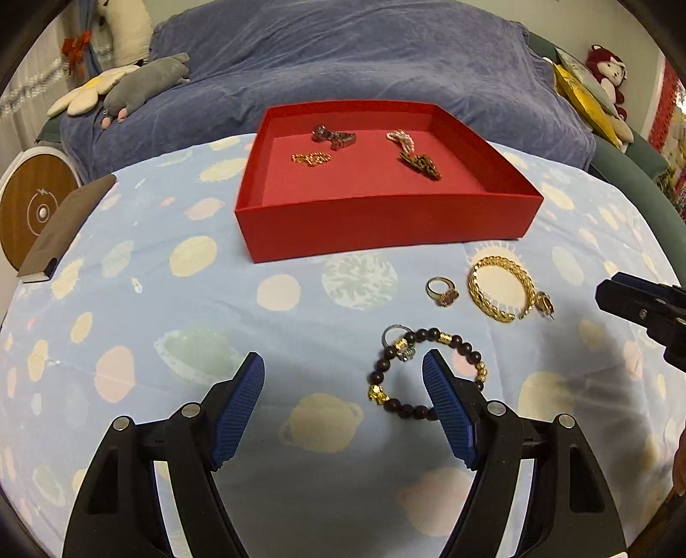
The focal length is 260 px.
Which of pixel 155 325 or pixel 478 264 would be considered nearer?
pixel 155 325

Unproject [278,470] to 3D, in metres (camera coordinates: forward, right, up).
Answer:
(0.110, -0.034, -0.093)

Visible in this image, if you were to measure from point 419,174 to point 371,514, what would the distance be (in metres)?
0.298

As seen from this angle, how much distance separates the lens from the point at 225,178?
0.850ft

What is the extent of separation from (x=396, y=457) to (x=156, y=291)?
0.661 ft

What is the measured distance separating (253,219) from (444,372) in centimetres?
13.5

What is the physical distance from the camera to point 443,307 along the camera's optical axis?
0.555 feet

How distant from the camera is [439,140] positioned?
31.9 centimetres

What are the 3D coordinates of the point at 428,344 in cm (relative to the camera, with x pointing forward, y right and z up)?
(15.3, 5.1, -3.4)

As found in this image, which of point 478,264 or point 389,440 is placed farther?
point 478,264

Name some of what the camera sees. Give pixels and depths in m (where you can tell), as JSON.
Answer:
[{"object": "brown notebook", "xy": [64, 230]}, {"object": "silver watch", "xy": [335, 136], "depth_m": 0.299}, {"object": "blue-covered sofa", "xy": [343, 65], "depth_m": 0.681}, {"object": "red-stone ring", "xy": [442, 292]}, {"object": "red tray", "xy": [386, 223], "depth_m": 0.175}, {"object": "gold chain", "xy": [312, 158]}]

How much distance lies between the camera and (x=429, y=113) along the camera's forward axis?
0.312m

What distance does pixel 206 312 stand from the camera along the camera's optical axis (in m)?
0.163

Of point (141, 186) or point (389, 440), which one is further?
point (141, 186)

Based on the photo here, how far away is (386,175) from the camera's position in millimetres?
259

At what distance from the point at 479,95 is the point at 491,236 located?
2.612 ft

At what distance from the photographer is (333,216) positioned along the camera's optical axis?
6.43 inches

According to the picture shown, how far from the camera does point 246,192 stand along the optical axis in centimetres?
17.4
